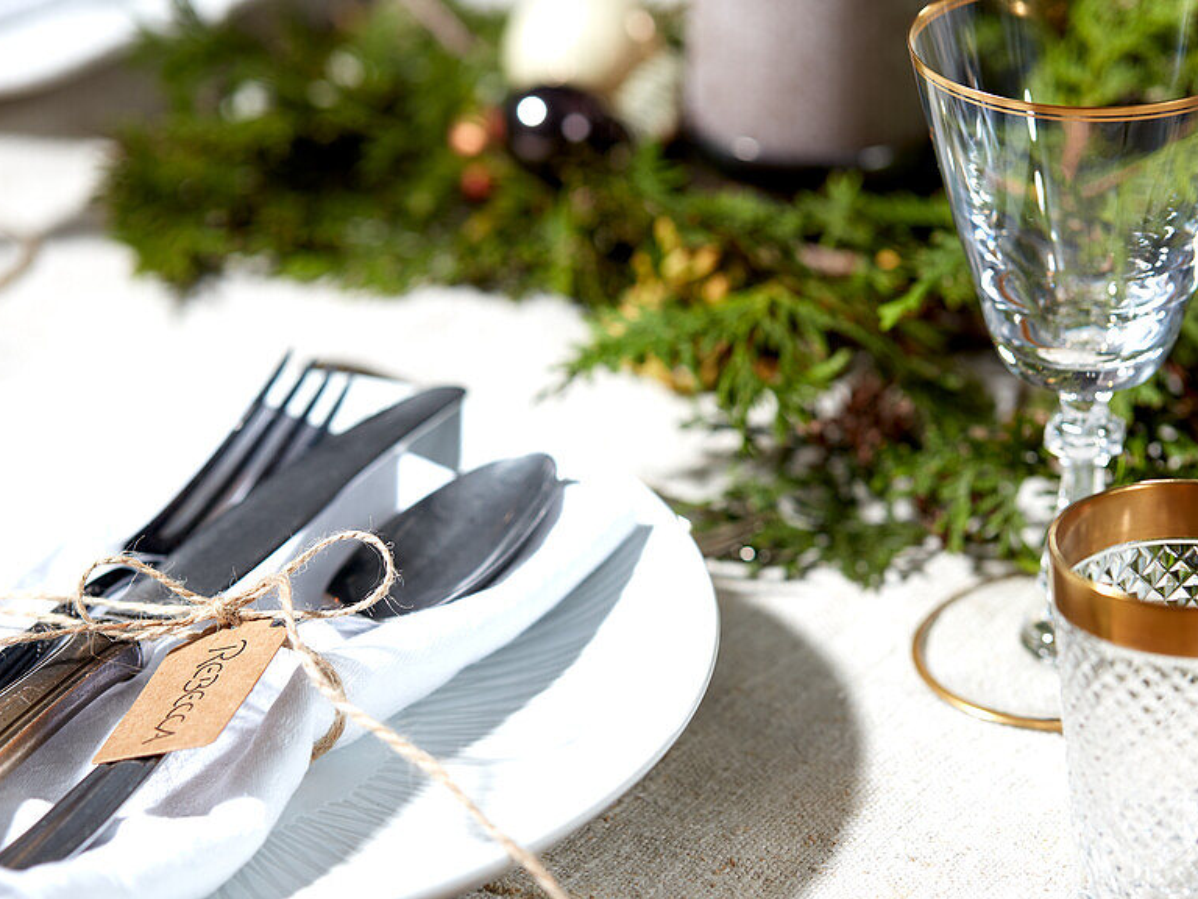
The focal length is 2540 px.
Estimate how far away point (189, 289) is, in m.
0.920
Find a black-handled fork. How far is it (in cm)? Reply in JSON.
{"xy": [159, 539], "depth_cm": 64.9}
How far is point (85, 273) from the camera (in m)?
0.941
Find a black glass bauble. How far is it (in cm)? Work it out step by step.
Position in the image: (559, 125)
Opposite edges: (506, 124), (624, 130)
Size in pixels = sqrt((624 - 506)**2 + (130 - 124)**2) = 118 px
Real size ~ 4.1 cm
Depth = focal length * real size / size in pixels = 2540 * 4.1 / 118 = 88.3 cm
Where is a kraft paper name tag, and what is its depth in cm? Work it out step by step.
Position in the image: (195, 693)
Opposite edges: (95, 762), (276, 626)
Size in pixels = sqrt((276 - 95)**2 + (762 - 626)**2) = 226 px
Real size ~ 5.0 cm
Depth = focal length * real size / size in pixels = 2540 * 5.0 / 226 = 56.2 cm
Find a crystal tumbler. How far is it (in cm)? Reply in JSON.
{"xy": [1192, 707], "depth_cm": 51.4}
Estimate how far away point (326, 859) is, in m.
0.551
